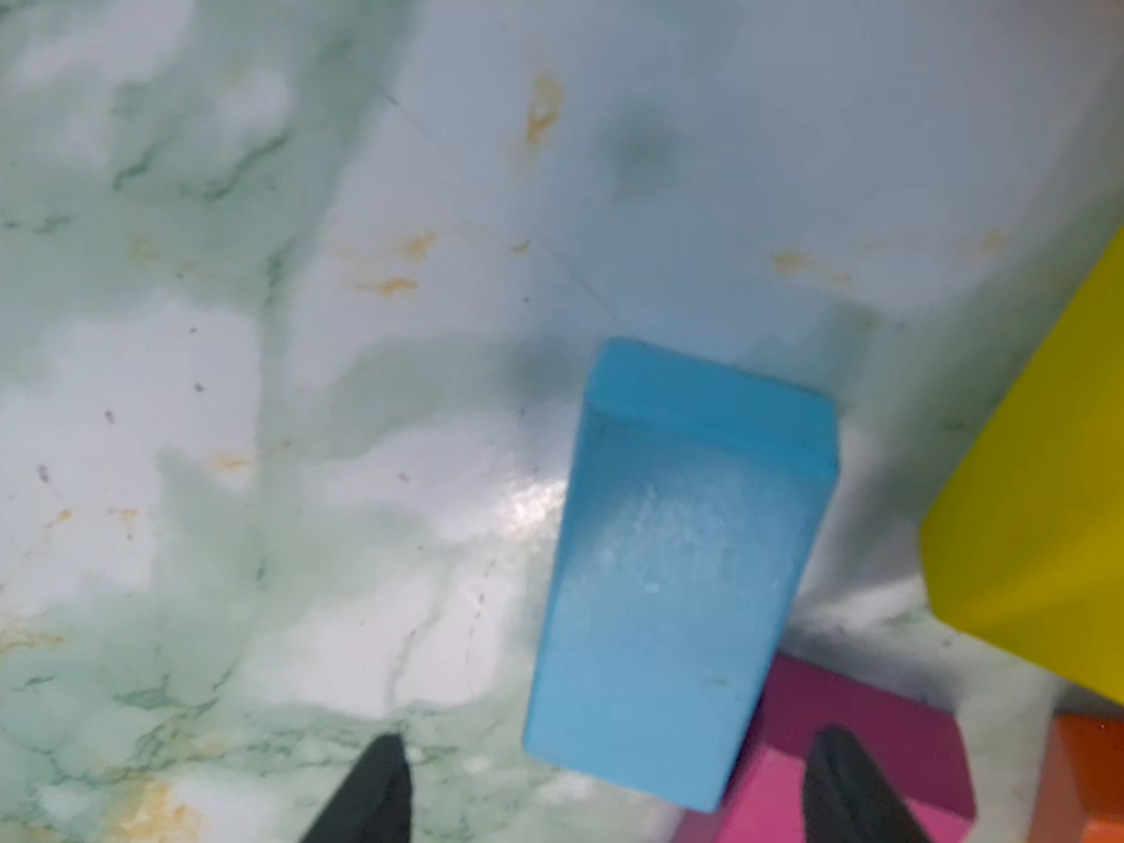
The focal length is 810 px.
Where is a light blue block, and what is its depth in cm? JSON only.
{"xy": [706, 456], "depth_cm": 8.7}
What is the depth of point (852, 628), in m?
0.110
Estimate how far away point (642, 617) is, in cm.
9.7
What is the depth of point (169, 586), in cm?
13.5
